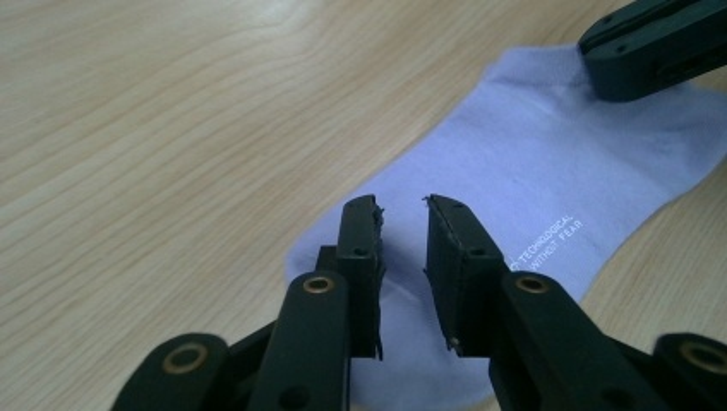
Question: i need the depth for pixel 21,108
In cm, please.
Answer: 16.2 centimeters.

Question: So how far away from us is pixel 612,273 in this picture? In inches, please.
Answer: 5.5 inches.

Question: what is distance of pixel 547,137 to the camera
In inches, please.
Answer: 6.4 inches.

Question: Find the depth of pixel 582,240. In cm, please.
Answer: 14.5 centimeters.

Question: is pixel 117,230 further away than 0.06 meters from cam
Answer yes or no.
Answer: Yes.

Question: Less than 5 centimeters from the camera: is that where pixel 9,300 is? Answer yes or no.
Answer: No.

